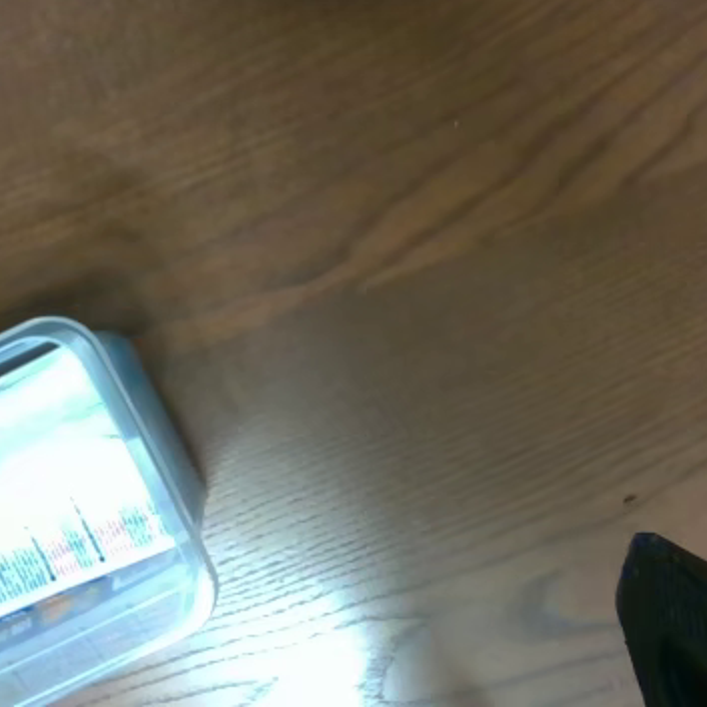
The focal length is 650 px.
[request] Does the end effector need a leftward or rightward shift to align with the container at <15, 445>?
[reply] It's left for the container at <15, 445>.
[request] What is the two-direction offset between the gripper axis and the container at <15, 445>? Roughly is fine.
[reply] It's 120 mm to the left and 81 mm down.
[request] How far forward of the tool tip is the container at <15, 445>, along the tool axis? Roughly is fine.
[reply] Approximately 158 mm.
